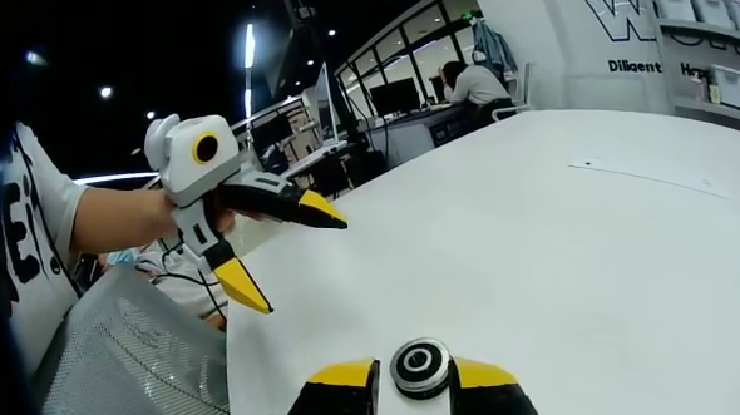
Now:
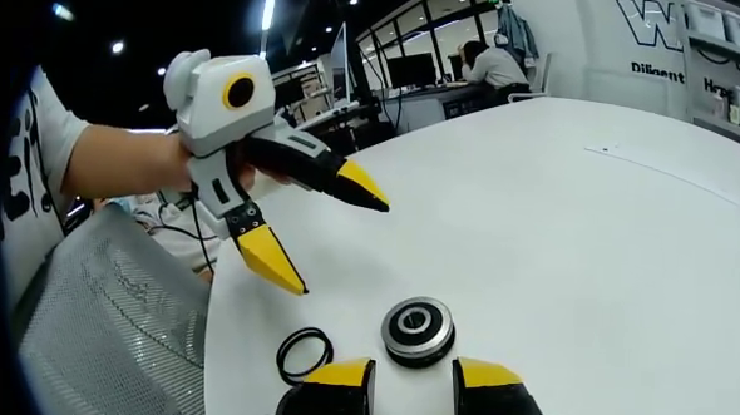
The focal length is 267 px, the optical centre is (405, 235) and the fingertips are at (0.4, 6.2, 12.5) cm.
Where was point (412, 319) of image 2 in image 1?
[415, 358]
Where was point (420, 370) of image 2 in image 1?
[424, 401]
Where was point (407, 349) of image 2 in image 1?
[412, 385]
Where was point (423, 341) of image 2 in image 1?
[426, 377]
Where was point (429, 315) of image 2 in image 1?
[430, 354]
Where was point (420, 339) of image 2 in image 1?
[423, 375]
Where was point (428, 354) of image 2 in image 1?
[430, 388]
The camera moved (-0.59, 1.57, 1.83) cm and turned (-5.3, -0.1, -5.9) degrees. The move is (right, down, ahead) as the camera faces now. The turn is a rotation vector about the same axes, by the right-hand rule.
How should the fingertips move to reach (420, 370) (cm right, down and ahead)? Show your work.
Match in image 1: (424, 401)
Lens distortion: too large to triangulate
Depth: about 13.6 cm
Right of the camera: about 0.9 cm
Down from the camera: about 7.6 cm
Offset = (right, down, depth) - fingertips = (0.9, 7.6, 13.6) - (0.4, 6.2, 12.5) = (0.5, 1.4, 1.1) cm
Is that point where the fingertips would close? maybe
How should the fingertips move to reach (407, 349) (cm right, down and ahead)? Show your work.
Match in image 1: (412, 385)
Lens distortion: too large to triangulate
Depth: about 13.3 cm
Right of the camera: about 0.1 cm
Down from the camera: about 6.1 cm
Offset = (right, down, depth) - fingertips = (0.1, 6.1, 13.3) - (0.4, 6.2, 12.5) = (-0.3, -0.1, 0.8) cm
Is that point where the fingertips would close? maybe
